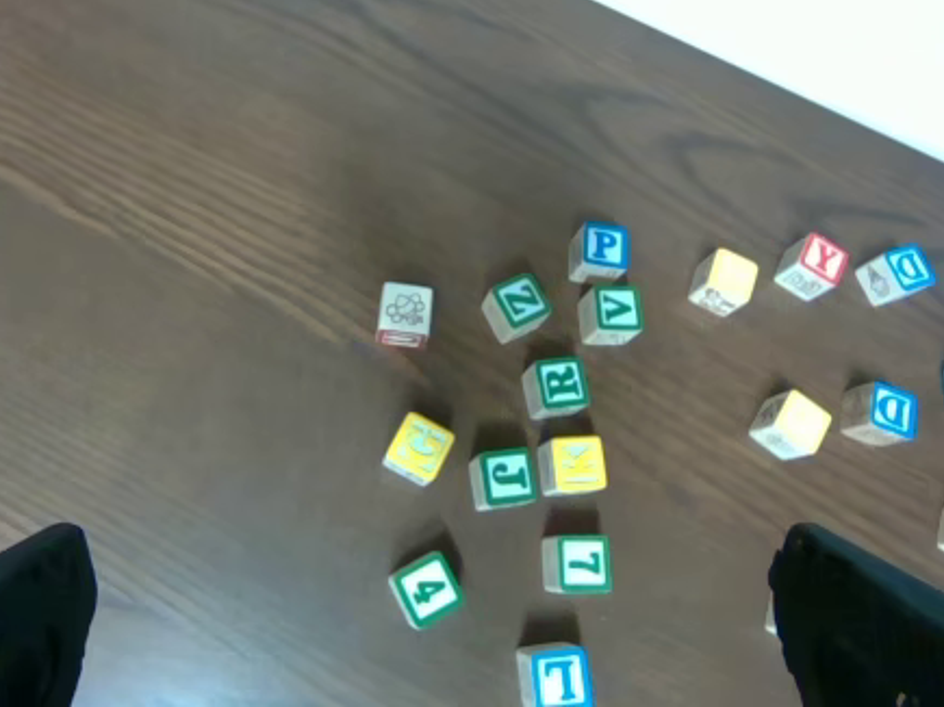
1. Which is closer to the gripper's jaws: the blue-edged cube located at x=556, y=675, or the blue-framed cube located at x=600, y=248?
The blue-edged cube.
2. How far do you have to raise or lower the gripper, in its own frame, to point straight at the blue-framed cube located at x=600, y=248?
Down: 0.088 m.
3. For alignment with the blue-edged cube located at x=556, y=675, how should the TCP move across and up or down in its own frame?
Right: 0.068 m, down: 0.258 m.
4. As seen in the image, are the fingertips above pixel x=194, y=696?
Yes.
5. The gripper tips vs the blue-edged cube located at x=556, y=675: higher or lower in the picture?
Higher.
